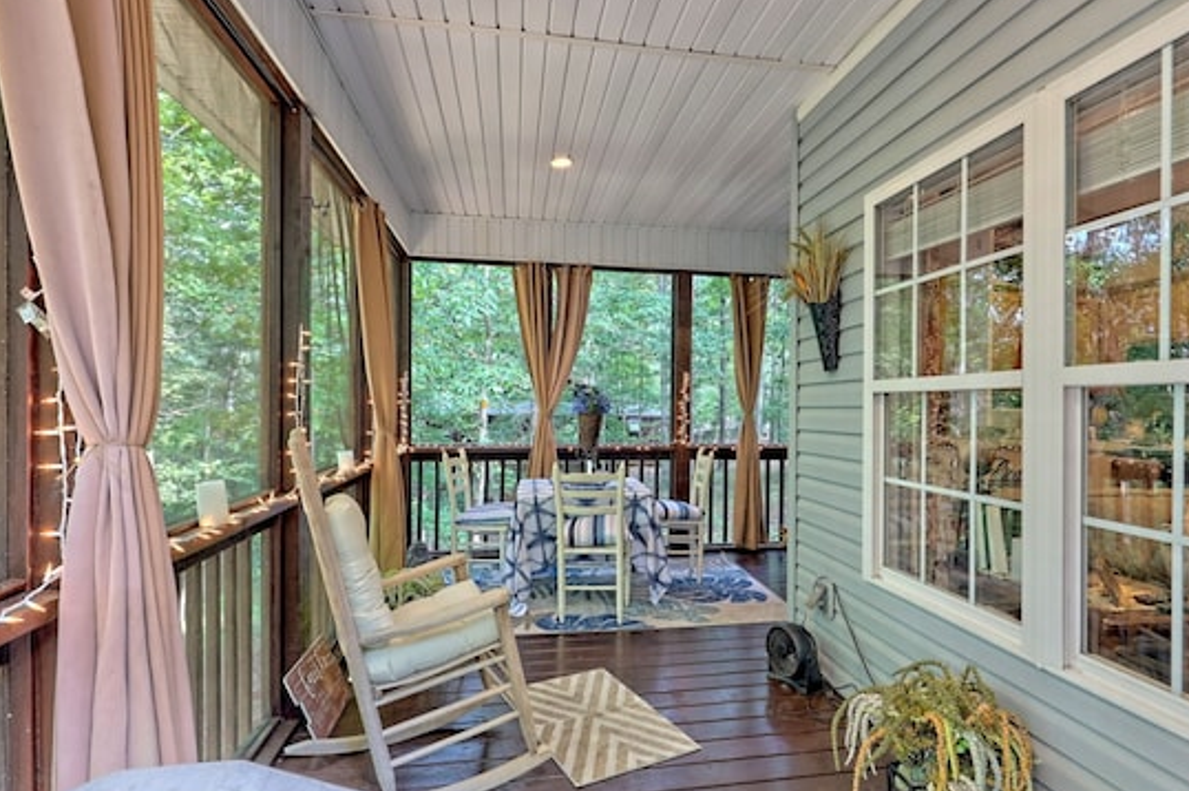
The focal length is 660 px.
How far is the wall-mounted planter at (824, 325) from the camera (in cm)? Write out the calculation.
Endpoints: (818, 301), (836, 370)
True size ≈ 33.6 cm
Size in the image = √((836 - 818)² + (370 - 301)²) = 71 px
Depth = focal length × true size / size in the image = 660 × 33.6 / 71 = 312.3 cm
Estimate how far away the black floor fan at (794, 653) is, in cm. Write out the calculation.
Endpoints: (795, 623), (795, 690)
True size ≈ 31.0 cm
Size in the image = 690 - 623 = 67 px
Depth = focal length × true size / size in the image = 660 × 31.0 / 67 = 305.4 cm
